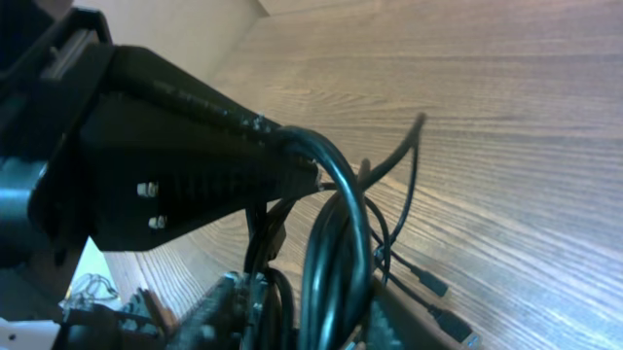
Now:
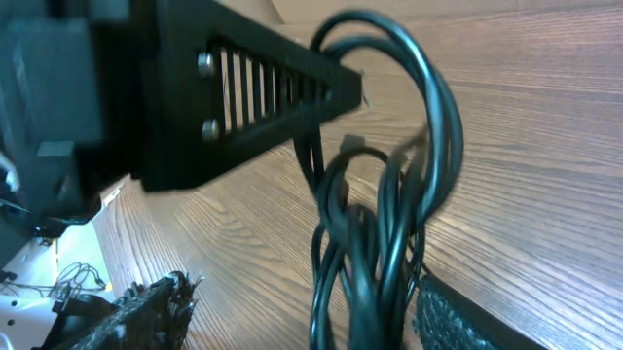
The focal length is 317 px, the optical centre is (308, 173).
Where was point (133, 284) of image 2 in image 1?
[138, 290]
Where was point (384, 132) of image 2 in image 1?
[375, 115]
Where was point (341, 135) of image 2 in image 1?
[332, 123]
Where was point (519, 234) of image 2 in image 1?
[518, 206]
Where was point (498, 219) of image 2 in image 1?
[496, 192]
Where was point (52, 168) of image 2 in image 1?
moved
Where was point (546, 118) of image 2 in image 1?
[538, 85]
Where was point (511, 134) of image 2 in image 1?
[504, 105]
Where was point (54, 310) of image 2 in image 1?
[55, 322]
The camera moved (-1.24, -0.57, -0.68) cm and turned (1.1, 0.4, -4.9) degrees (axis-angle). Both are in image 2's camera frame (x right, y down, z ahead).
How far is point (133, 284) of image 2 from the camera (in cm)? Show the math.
Same point in image 1: (138, 290)
Lens distortion: small
Corrected for the turn = (138, 290) rotated by (-1.1, -0.4, 4.9) degrees = (124, 282)
Shift in x = 124 - 133 = -9 px, too small to triangulate
Estimated depth ~ 59.2 cm
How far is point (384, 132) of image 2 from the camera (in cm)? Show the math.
Same point in image 1: (375, 115)
Lens distortion: small
Corrected for the turn = (375, 115) rotated by (-1.1, -0.4, 4.9) degrees = (377, 127)
Shift in x = 377 - 384 = -7 px, too small to triangulate
Estimated depth ~ 49.8 cm
